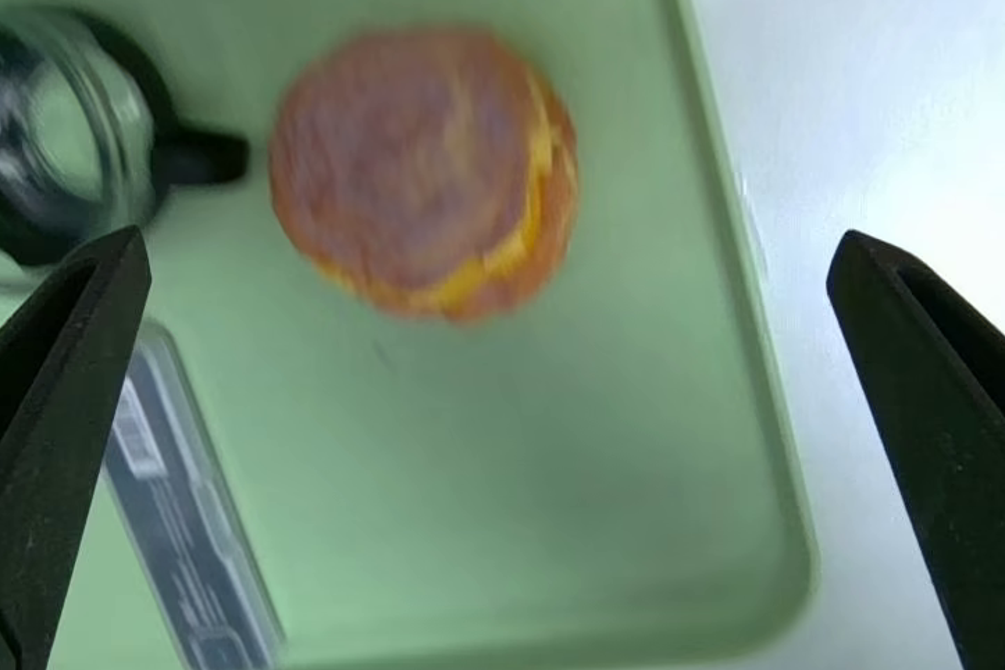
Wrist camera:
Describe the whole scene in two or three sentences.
A light green tray sits on a pale, shiny surface, holding a round brown and yellow item that looks like a bun or breakfast sandwich. A clear glass-like container with a black handle is at the upper left, and a long dark case with a clear edge is at the lower left. Two dark gripper fingers reach in from the left and right sides.
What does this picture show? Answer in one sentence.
It shows a gripper's view down onto a green tray with a round sandwich-like item, a clear container with a black handle, and a long dark case on it.
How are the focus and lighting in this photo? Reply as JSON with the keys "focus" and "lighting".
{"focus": "the tray and the items on it are blurry, while the gripper fingers are sharper", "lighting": "bright, with glare on the pale surface at the right"}
Would a 10 centimetres slot accommodate the object at <421, 171> widthwise?
yep
